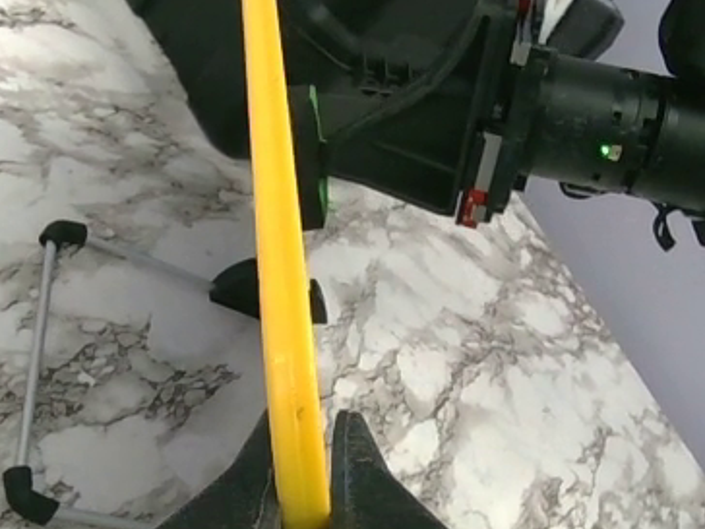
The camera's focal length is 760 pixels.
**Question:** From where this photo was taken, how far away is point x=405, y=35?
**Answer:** About 49.9 centimetres from the camera.

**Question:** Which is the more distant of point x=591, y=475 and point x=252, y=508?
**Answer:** It's point x=591, y=475.

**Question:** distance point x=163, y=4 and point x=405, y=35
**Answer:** The distance is about 16.9 centimetres.

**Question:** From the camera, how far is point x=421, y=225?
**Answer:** I'd estimate 67.1 centimetres.

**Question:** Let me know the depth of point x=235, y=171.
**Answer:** It's 52.4 centimetres away.

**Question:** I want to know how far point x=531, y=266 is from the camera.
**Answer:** Somewhere near 79.6 centimetres.

